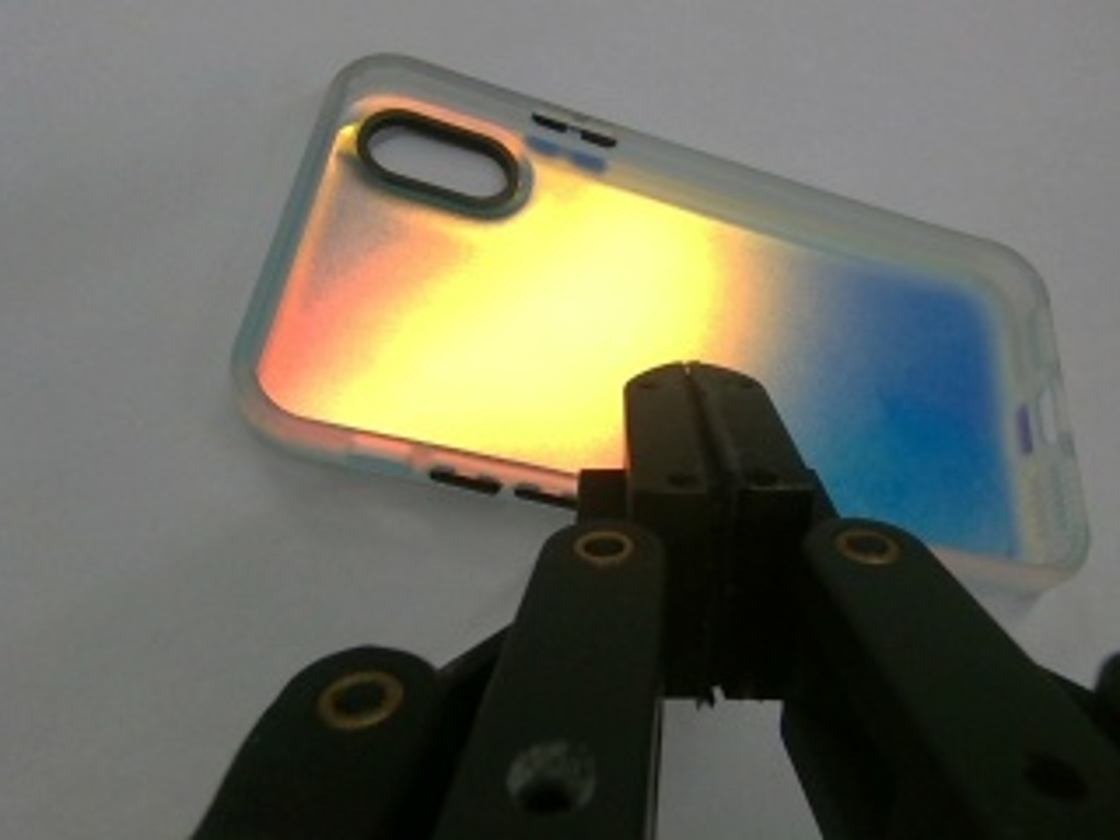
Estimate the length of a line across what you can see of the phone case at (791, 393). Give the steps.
Actual size ≈ 16.3 cm
Edge pixels: (279, 231), (1076, 484)
Apparent size = √((1076 − 279)² + (484 − 231)²) = 836 px
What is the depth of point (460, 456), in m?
0.12
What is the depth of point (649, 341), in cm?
14.2
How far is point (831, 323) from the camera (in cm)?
15.6
